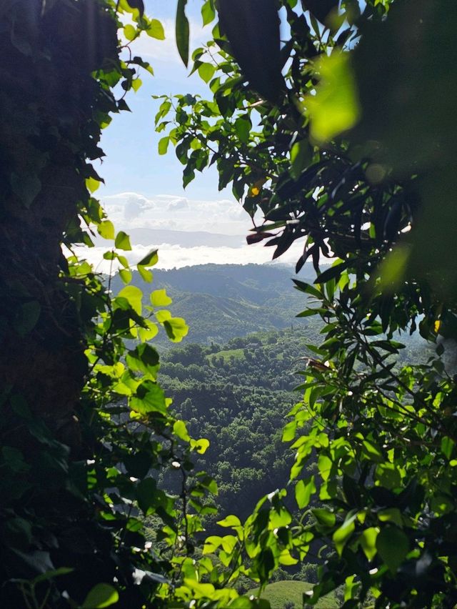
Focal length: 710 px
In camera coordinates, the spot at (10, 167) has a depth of 0.567 m.
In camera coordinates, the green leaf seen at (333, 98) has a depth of 0.557 m.
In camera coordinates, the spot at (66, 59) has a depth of 0.569 m.
